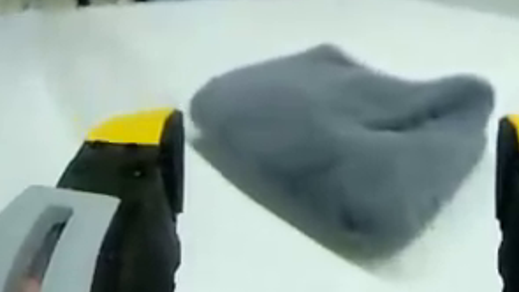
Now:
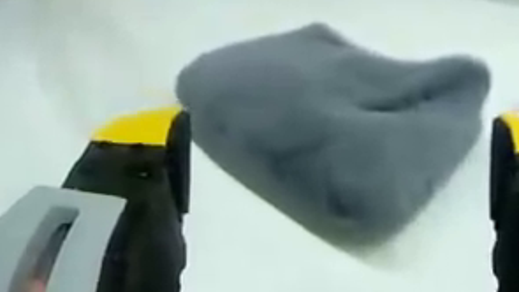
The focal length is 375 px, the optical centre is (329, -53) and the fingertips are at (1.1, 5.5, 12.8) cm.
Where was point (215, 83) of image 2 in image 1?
[226, 105]
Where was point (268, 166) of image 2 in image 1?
[282, 186]
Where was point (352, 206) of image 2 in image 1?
[362, 222]
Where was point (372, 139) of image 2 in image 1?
[380, 159]
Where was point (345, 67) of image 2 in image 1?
[352, 87]
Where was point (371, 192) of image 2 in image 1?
[380, 209]
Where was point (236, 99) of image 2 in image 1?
[247, 121]
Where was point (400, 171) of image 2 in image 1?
[408, 189]
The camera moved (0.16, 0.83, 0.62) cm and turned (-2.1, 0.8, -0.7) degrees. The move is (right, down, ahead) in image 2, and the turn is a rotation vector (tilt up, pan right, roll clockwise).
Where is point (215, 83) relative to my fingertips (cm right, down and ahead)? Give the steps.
Match in image 1: (226, 105)
Lens distortion: too large to triangulate
Depth by eye ≈ 24.3 cm
Right of the camera ≈ -8.1 cm
Down from the camera ≈ 9.6 cm
From the fingertips = (right, down, depth) − fingertips = (-8.1, 9.6, 24.3) − (1.1, 5.5, 12.8) = (-9.2, 4.1, 11.5) cm
Between the fingers? no
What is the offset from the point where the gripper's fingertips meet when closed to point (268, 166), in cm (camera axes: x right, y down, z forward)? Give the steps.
Match in image 1: (282, 186)
Lens distortion: too large to triangulate
Depth by eye ≈ 18.8 cm
Right of the camera ≈ -3.6 cm
Down from the camera ≈ 12.7 cm
From the fingertips = (right, down, depth) − fingertips = (-3.6, 12.7, 18.8) − (1.1, 5.5, 12.8) = (-4.7, 7.2, 6.0) cm
Between the fingers? no
